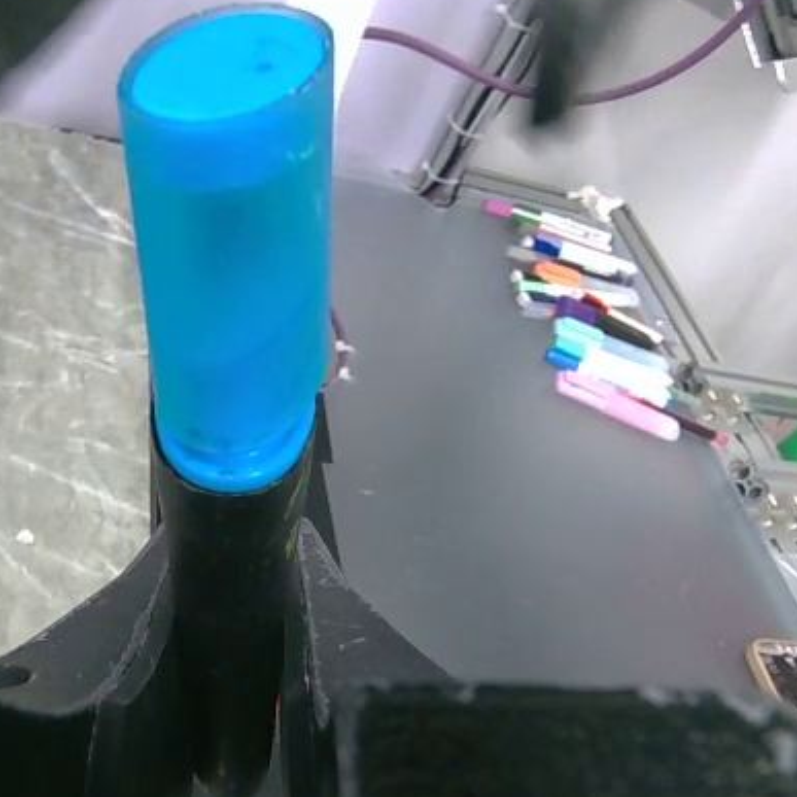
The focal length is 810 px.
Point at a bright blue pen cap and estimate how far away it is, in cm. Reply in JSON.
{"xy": [225, 99], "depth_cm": 5.4}
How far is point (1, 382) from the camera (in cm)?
52.8
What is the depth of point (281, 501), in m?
0.08
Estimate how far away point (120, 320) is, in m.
0.60
